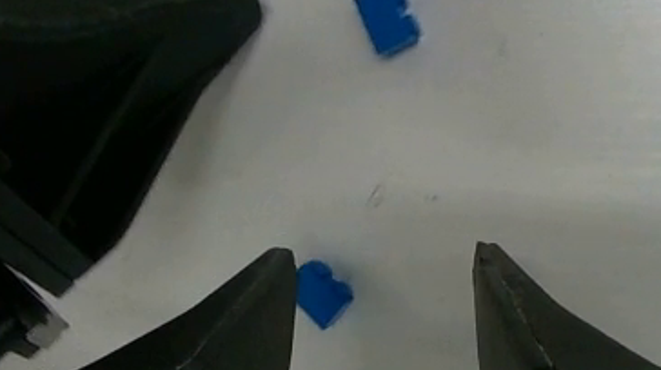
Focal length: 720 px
**Question:** Please check if the fingers are aligned to the tiny blue cube at (394,31) within 30 millimetres. (Y/N)
**Answer:** Y.

**Question:** By how much should the gripper move forward to bring its tips level with the tiny blue cube at (394,31)? Say it as you would aloud.
**Answer:** Fifty-eight millimetres.

